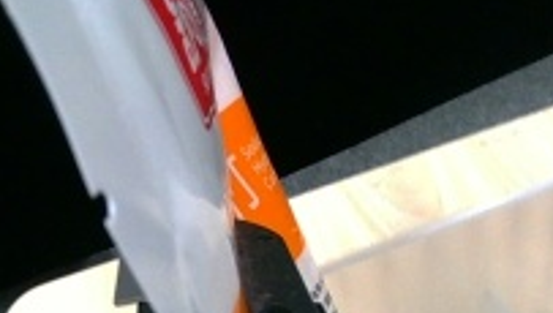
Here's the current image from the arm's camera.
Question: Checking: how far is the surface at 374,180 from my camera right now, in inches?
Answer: around 14 in

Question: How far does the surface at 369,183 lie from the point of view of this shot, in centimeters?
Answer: around 35 cm

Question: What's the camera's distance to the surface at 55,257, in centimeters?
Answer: around 98 cm

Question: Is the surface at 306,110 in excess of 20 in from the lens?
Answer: yes

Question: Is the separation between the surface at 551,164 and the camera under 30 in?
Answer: yes

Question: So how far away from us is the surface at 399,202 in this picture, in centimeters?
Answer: around 33 cm

